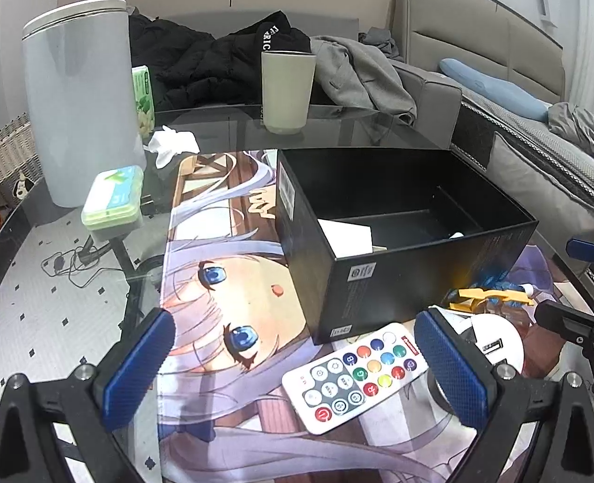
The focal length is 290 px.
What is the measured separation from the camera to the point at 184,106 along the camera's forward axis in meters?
0.737

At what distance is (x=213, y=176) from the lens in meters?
0.309

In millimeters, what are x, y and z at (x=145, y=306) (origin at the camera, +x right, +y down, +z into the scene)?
(-105, 46, 177)

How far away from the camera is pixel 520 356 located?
0.114 meters

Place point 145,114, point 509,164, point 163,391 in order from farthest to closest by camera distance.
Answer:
1. point 509,164
2. point 145,114
3. point 163,391

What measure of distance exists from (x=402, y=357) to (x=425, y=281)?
0.048 meters

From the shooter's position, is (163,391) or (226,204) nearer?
(163,391)

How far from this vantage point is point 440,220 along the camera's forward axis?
269 mm

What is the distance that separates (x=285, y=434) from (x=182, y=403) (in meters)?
0.057

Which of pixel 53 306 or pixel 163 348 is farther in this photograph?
pixel 53 306

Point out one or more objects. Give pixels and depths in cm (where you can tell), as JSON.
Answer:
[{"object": "white charger", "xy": [346, 236], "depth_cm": 20.2}, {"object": "beige cup", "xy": [288, 91], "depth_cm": 38.3}, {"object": "glass table", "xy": [40, 313]}, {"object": "tall white canister", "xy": [82, 103], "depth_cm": 20.3}, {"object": "black open box", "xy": [428, 243]}, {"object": "mint case", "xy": [115, 194], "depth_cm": 20.9}]

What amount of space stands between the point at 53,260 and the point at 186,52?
972 millimetres

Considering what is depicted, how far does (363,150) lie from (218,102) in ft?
2.369

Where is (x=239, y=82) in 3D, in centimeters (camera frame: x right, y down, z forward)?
(-17.5, -47.7, 75.6)

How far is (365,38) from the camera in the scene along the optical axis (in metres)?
1.150

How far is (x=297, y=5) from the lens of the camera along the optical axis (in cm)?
108.9

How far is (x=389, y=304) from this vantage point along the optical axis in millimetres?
158

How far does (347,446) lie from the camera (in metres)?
0.119
